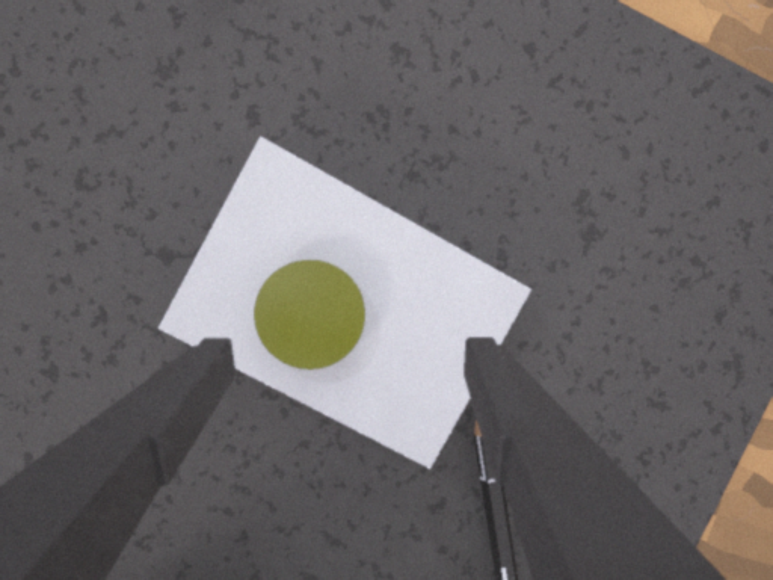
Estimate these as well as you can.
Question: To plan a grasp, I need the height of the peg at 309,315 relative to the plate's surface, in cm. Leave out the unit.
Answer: 0.6

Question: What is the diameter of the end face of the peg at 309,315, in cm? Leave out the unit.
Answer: 3.7

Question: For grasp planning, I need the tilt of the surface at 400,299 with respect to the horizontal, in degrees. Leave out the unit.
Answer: 0

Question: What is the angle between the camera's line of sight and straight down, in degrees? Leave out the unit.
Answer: 5

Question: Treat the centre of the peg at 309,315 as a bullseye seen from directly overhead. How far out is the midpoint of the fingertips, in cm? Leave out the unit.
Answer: 1.5

